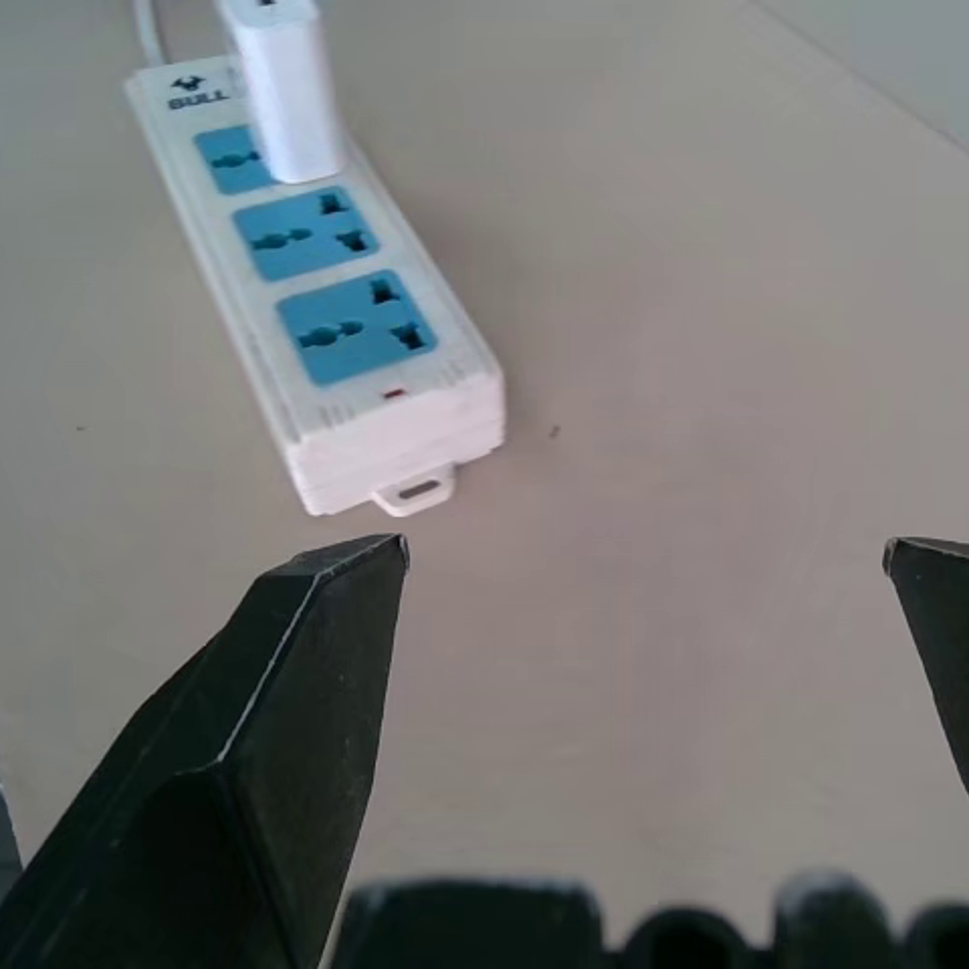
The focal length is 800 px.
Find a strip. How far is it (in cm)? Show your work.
Pixel: (321, 283)
Edge pixels: (220, 308), (410, 227)
Apparent size = sqrt((410 - 220)^2 + (308 - 227)^2) = 207 px
Real size ≈ 5.7 cm
Depth = focal length * real size / apparent size = 800 * 5.7 / 207 = 22.0 cm
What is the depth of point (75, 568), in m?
0.198
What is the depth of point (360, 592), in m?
0.087
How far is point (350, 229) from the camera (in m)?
0.227
